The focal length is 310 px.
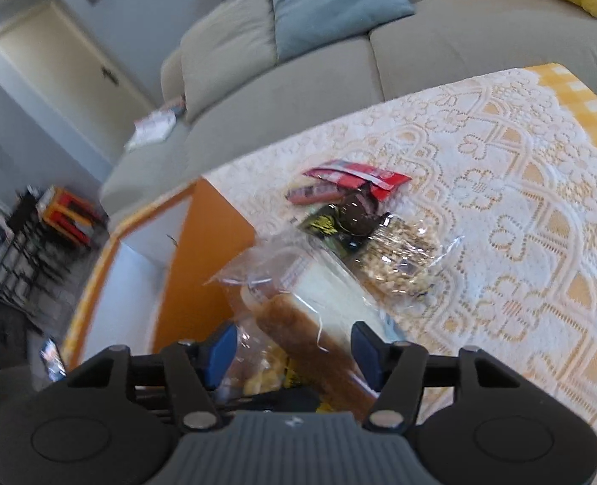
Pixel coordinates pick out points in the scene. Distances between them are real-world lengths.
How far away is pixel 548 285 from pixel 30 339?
3.879 meters

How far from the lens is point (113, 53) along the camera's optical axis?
4.312 feet

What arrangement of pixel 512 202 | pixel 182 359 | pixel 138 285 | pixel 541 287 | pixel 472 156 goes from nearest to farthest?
pixel 182 359, pixel 541 287, pixel 512 202, pixel 472 156, pixel 138 285

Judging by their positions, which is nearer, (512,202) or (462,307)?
(462,307)

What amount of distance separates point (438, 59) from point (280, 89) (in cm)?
41.2

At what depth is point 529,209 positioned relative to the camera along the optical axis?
0.817 feet

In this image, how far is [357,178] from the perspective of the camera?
1.209ft

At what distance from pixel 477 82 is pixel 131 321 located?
65.7cm

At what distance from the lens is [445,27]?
1.752ft

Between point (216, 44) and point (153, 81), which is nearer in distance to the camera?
point (216, 44)

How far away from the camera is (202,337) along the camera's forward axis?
11.41 inches

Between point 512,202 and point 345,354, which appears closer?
point 345,354

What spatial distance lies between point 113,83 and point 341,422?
10.925ft

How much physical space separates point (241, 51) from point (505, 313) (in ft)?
3.437

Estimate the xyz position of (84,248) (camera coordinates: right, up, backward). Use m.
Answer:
(-2.012, -0.037, -2.501)

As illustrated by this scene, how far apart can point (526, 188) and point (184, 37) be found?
132.5cm

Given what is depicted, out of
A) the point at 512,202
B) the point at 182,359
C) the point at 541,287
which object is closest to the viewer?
the point at 182,359

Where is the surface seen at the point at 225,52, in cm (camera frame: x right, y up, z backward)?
(-25.0, 65.9, -93.9)

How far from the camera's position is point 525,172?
270 millimetres

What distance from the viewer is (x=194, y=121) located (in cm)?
107.3

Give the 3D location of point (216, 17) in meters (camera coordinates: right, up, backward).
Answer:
(-0.302, 0.847, -0.944)

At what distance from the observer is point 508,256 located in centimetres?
23.8

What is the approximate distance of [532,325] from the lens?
0.638 feet
